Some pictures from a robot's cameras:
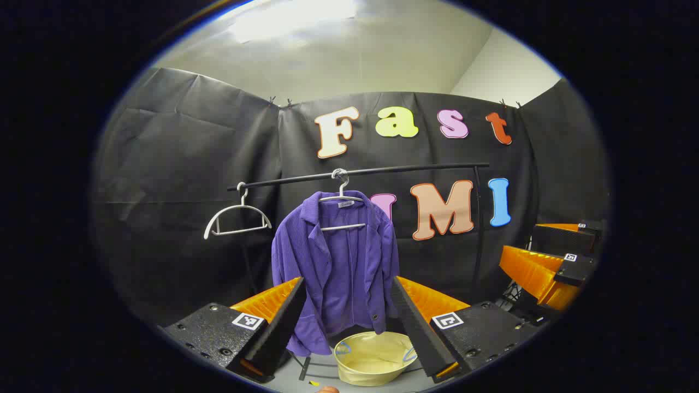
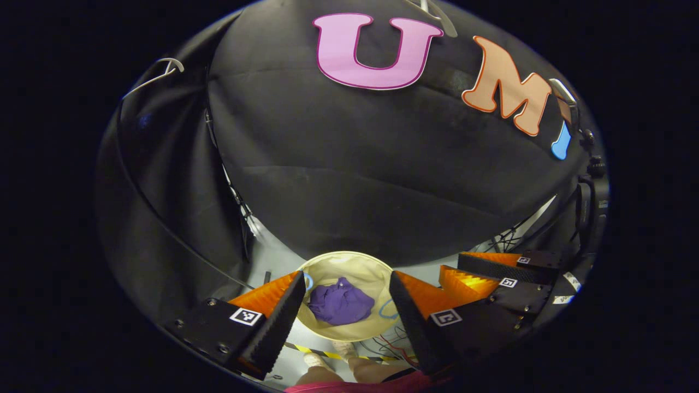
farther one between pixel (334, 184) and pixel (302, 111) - Pixel (334, 184)
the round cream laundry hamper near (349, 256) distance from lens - 21.4 inches
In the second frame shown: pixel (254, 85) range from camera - 12.2 inches
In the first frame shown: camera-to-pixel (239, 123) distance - 25.7 inches
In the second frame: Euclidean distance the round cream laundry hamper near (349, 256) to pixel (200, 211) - 21.1 inches
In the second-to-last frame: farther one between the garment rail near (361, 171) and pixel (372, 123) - Pixel (372, 123)
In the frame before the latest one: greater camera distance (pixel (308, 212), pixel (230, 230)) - Pixel (230, 230)
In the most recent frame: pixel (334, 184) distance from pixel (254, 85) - 16.1 inches
